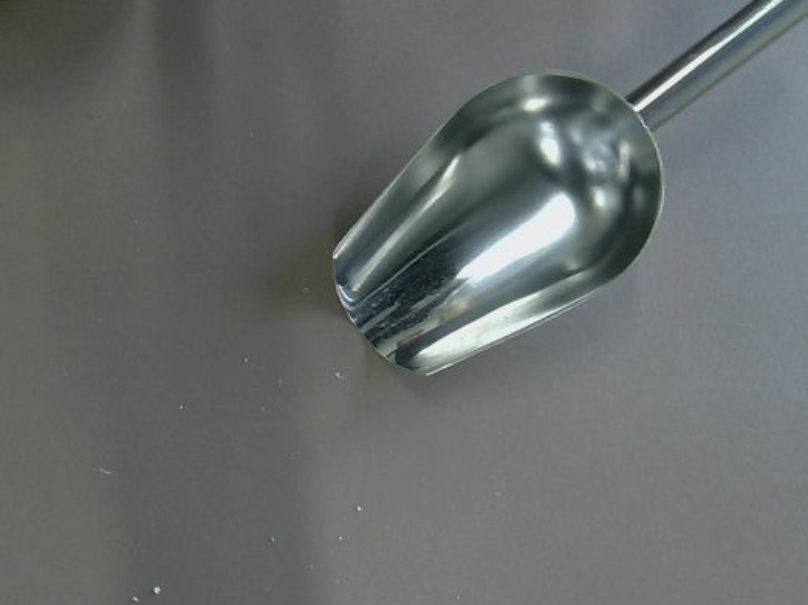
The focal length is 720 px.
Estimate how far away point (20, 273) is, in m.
0.337
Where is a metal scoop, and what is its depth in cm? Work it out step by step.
Location: (499, 222)
Endpoints: (526, 76), (659, 210)
Size in the image = sqrt((659 - 526)^2 + (210 - 76)^2) = 189 px
Actual size: about 7.8 cm
Depth = focal length * actual size / size in the image = 720 * 7.8 / 189 = 29.7 cm
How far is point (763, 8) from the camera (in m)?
0.279
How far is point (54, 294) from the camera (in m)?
0.337
